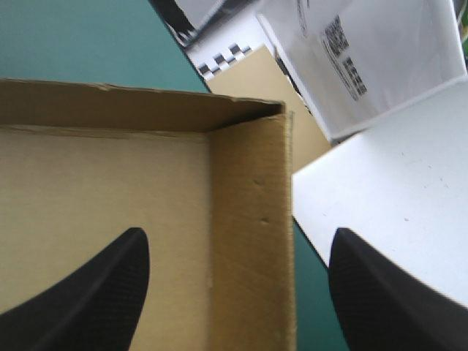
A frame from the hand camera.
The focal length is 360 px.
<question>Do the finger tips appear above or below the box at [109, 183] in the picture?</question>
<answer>below</answer>
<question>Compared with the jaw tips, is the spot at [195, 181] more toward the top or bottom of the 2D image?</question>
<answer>top</answer>
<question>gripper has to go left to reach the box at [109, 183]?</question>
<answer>yes</answer>
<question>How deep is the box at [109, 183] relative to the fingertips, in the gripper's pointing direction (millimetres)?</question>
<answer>roughly 158 mm</answer>
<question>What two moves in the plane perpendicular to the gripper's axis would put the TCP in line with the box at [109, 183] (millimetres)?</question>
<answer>left: 100 mm; down: 46 mm</answer>
